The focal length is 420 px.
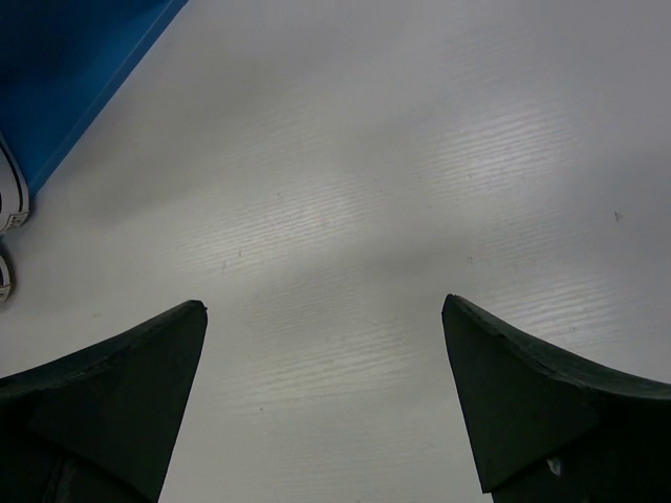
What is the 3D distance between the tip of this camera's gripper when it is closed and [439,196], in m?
0.154

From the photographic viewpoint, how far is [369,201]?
283mm

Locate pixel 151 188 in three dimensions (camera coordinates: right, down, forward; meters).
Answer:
(-0.145, -0.052, 0.320)

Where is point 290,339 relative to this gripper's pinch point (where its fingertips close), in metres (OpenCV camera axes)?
(-0.029, 0.044, 0.159)

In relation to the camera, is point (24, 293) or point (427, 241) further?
point (24, 293)

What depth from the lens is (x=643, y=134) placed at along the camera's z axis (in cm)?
24.2

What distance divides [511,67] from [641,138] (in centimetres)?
8.7

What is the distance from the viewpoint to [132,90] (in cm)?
31.5

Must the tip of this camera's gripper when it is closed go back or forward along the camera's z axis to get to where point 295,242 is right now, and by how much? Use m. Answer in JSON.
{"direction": "forward", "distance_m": 0.150}

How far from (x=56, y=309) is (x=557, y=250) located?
1.303 ft

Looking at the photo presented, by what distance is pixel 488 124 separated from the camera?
26.1 cm

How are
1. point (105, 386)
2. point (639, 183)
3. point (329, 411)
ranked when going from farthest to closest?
point (329, 411) → point (639, 183) → point (105, 386)

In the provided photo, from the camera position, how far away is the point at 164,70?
30.7 cm

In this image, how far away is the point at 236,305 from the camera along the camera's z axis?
0.315m

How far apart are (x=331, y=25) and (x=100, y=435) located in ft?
0.900

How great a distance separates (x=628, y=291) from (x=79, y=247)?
1.332ft

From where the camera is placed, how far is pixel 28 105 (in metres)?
0.325

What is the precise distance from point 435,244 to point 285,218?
0.107 meters

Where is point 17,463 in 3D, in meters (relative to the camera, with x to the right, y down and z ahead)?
(-0.049, 0.032, 0.063)

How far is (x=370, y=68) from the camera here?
0.273 metres

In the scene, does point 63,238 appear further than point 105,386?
Yes

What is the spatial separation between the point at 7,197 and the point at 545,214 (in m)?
0.389

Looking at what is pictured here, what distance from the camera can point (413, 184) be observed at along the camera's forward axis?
0.904ft

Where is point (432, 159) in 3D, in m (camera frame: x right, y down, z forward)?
(0.062, -0.062, 0.271)

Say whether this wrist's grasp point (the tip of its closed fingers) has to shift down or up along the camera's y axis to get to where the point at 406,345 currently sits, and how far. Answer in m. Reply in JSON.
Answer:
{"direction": "down", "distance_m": 0.044}

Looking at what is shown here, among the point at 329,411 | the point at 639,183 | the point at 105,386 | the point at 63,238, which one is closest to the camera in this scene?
the point at 105,386
